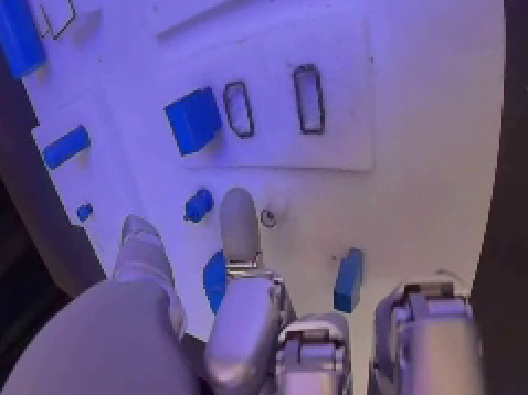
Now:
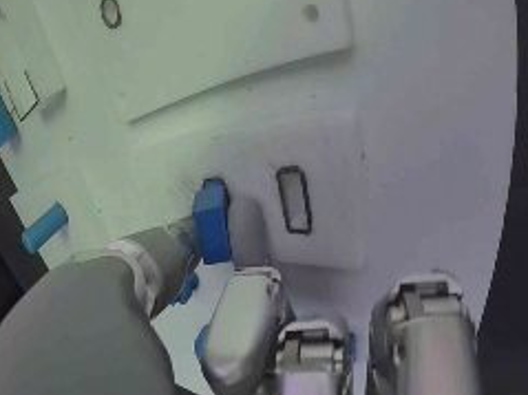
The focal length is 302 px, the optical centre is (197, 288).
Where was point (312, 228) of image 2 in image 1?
[325, 128]
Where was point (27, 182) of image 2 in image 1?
[52, 106]
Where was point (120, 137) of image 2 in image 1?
[149, 53]
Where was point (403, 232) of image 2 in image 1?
[409, 136]
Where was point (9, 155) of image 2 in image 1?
[36, 83]
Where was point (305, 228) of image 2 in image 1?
[319, 128]
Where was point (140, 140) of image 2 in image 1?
[168, 54]
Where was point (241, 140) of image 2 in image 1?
[263, 42]
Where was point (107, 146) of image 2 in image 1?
[135, 64]
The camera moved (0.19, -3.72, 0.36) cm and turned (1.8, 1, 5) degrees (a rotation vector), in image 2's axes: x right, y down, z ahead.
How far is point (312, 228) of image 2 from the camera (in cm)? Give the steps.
In image 1: (325, 128)
Lens distortion: too large to triangulate
Depth by eye ≈ 11.6 cm
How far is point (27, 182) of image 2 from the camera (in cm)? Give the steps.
In image 1: (52, 106)
Lens distortion: too large to triangulate
Depth by eye ≈ 26.1 cm
